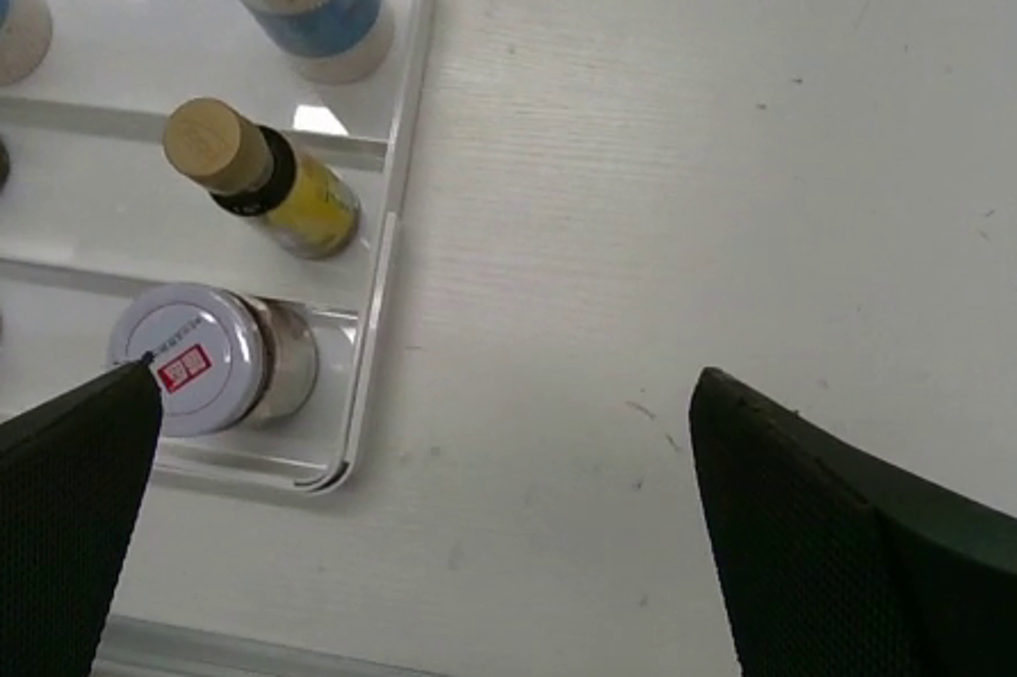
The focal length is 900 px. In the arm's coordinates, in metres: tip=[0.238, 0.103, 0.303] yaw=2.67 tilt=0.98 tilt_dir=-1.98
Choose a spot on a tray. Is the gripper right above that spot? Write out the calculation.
Tray: pixel (397, 158)
Where the gripper would land: (502, 374)
Gap right in the picture ≈ -0.048 m
Gap up in the picture ≈ 0.102 m
Picture right, in the arm's axes = (cos(yaw), sin(yaw)) = (cos(2.67), sin(2.67)) = (-0.891, 0.454)
Picture up, in the arm's axes = (-sin(yaw), cos(yaw)) = (-0.454, -0.891)
Move = gap right × picture right + gap up × picture up = -0.048 × (-0.891, 0.454) + 0.102 × (-0.454, -0.891) = (-0.004, -0.113) m
Target = tip + move = (0.238, 0.103) + (-0.004, -0.113) = (0.234, -0.010) m
Distance to move = √((-0.004)² + (-0.113)²) = 0.113 m
Lined up (within 0.02 m)? 0.113 ≥ 0.02, so no
